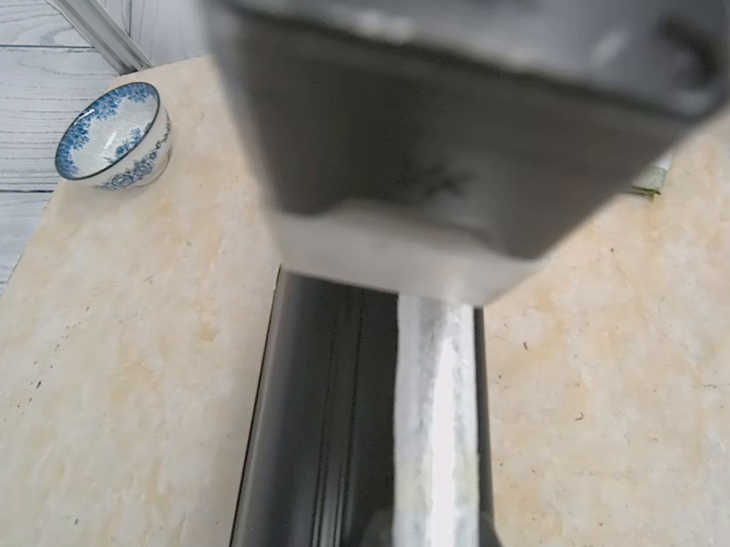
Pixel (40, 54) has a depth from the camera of 60.5 cm.
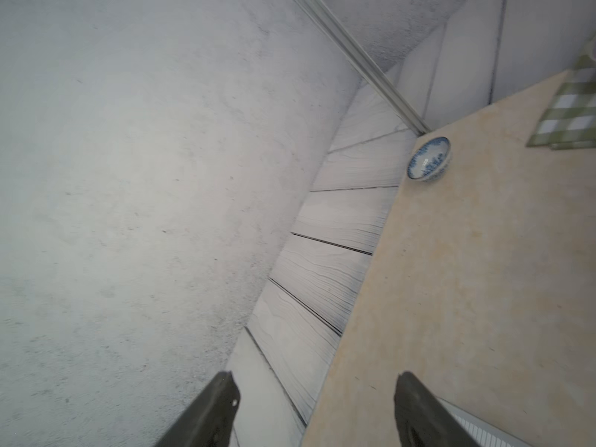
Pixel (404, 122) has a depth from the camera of 80.1 cm.
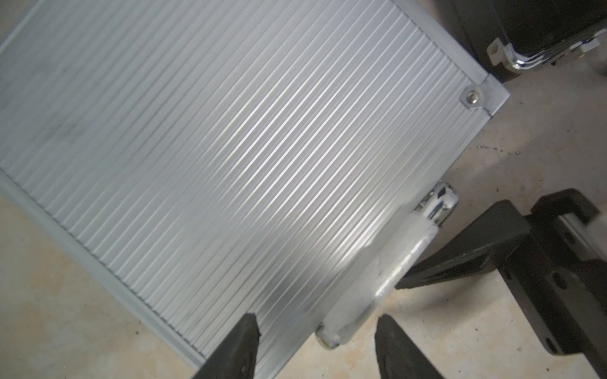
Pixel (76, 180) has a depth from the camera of 10.3 cm.
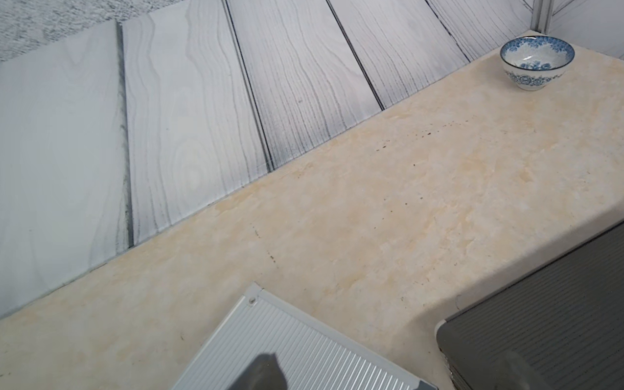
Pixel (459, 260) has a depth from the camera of 35.3 cm.
